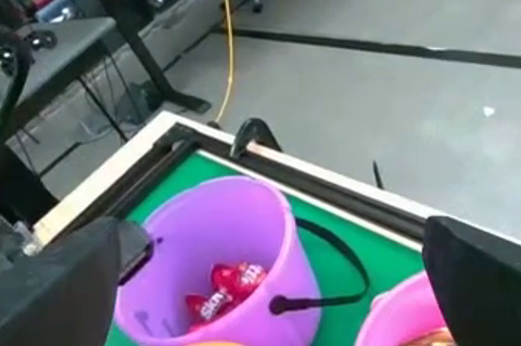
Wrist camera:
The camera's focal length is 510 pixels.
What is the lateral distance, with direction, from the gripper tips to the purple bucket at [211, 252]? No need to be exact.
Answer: left: 4 centimeters
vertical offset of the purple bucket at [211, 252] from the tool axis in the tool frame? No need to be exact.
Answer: down: 23 centimeters
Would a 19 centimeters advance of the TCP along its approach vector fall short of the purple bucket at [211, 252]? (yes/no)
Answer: yes
